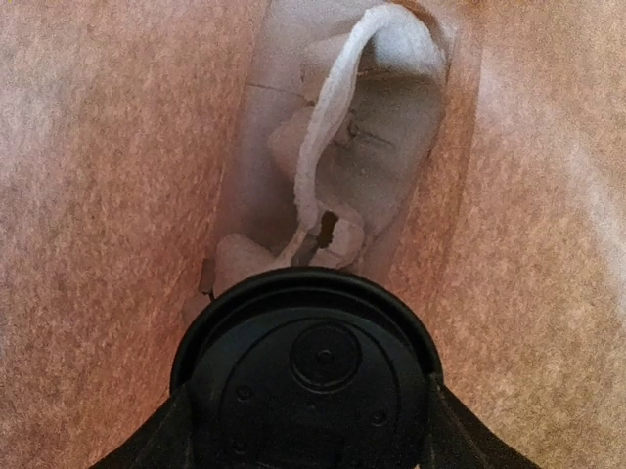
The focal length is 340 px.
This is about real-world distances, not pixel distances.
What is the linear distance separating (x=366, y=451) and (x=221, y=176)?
0.462ft

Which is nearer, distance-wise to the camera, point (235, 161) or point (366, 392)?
point (366, 392)

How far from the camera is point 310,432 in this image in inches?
2.92

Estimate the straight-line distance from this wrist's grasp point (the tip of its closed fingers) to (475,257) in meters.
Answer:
0.115

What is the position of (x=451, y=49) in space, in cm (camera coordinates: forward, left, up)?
(16.1, -8.4, 10.4)

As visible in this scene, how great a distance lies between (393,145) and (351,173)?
2.6 cm

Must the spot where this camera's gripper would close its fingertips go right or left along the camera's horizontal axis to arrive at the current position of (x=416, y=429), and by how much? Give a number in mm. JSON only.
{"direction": "right", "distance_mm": 28}

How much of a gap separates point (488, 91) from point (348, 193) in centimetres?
9.8

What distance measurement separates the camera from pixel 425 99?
15.8 cm

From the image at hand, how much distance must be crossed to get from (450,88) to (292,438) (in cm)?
17.8

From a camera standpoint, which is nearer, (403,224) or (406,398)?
(406,398)

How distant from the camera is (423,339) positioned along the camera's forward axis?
86 mm

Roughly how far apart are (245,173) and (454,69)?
13.0cm

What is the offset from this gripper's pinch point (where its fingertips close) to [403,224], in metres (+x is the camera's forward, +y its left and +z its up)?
(0.081, -0.052, 0.056)

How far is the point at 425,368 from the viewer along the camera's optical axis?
8.5 cm

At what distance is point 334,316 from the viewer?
3.21 inches

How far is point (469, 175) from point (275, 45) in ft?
0.402

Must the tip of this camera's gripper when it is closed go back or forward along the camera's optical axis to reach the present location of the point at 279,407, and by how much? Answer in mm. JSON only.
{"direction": "back", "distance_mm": 17}

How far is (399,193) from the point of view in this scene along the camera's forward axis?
0.171 meters

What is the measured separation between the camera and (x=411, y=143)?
0.537 ft

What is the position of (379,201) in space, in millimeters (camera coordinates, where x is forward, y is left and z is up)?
(171, -38, 15)

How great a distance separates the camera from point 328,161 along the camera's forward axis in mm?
169

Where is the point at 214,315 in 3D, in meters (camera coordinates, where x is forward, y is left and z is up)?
(0.086, 0.024, -0.022)

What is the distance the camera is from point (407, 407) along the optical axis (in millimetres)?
78
